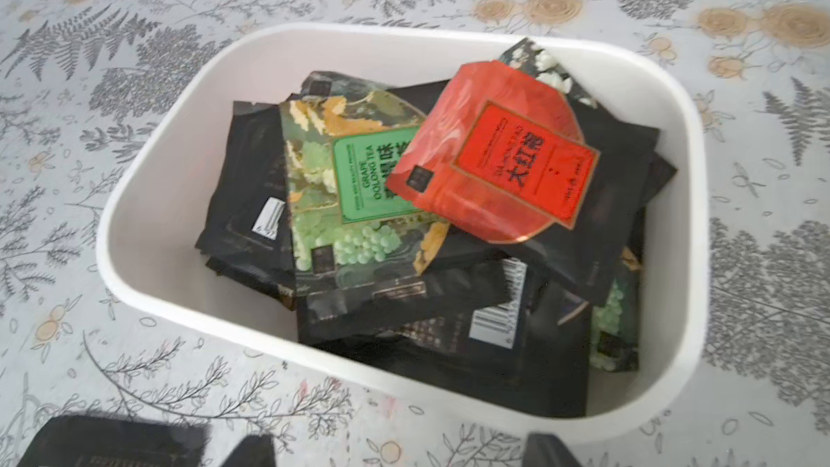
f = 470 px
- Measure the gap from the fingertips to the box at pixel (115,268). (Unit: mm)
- About 158 millimeters
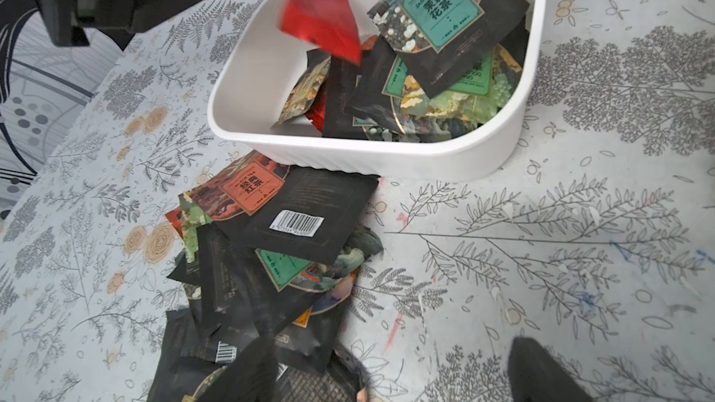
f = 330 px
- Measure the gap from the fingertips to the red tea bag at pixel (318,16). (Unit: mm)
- About 210 millimeters
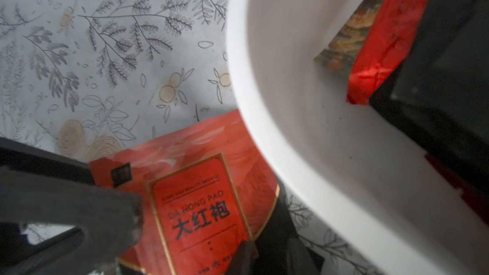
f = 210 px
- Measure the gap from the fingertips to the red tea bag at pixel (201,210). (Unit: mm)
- About 37 millimeters
